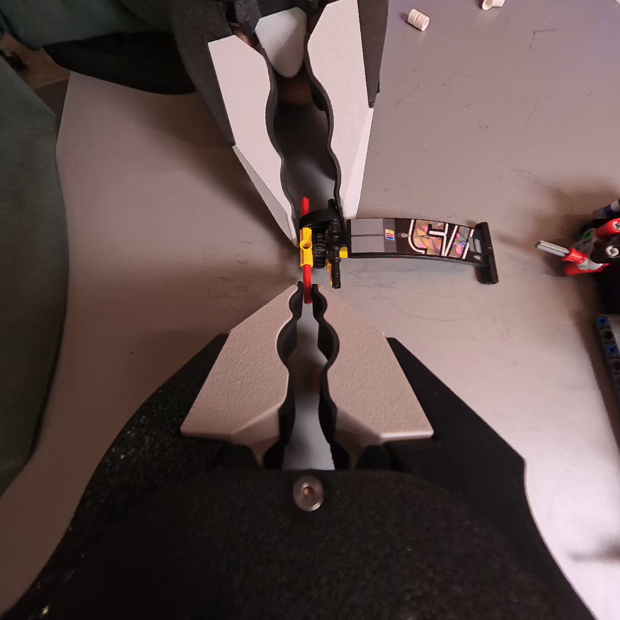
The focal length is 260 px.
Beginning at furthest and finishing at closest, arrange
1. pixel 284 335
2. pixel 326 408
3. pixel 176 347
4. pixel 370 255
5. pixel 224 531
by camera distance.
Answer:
pixel 176 347 → pixel 370 255 → pixel 284 335 → pixel 326 408 → pixel 224 531

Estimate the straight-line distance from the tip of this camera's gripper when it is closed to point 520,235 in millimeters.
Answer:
140

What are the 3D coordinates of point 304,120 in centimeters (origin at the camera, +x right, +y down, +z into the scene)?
(-0.4, -14.7, 20.2)

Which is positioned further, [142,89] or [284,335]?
[142,89]

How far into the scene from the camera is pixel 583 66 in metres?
0.196

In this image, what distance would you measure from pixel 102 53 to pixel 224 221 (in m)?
0.183

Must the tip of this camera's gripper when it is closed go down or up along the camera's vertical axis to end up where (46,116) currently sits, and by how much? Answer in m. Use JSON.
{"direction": "up", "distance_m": 0.147}

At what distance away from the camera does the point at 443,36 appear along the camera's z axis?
213 mm

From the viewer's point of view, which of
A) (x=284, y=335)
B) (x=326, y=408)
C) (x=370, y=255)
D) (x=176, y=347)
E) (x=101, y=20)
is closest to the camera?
(x=326, y=408)

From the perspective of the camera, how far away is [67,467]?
0.151 meters

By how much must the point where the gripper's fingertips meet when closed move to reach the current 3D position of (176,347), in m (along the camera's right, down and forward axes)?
(-0.084, 0.038, 0.012)

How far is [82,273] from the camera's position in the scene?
7.17 inches

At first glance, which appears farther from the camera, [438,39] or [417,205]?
[438,39]

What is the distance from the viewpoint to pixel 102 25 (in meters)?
0.199

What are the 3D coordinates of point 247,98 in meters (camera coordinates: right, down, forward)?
(-0.031, -0.103, 0.127)

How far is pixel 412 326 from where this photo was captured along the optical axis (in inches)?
6.21

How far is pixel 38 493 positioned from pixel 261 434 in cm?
17.9

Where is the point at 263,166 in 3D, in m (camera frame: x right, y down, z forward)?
(-0.025, -0.077, 0.139)

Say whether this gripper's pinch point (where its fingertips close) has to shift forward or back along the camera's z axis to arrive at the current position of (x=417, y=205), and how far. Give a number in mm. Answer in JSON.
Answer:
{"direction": "forward", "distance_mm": 25}

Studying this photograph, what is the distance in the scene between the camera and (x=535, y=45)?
0.204 metres

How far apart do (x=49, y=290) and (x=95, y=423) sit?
0.307 feet

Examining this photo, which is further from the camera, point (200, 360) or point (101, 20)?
point (101, 20)

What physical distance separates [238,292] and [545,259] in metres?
0.195

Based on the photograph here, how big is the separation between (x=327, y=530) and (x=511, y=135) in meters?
0.257

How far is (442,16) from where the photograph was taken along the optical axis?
218 millimetres

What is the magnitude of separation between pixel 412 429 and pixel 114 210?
0.780ft

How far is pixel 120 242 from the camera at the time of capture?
186 millimetres
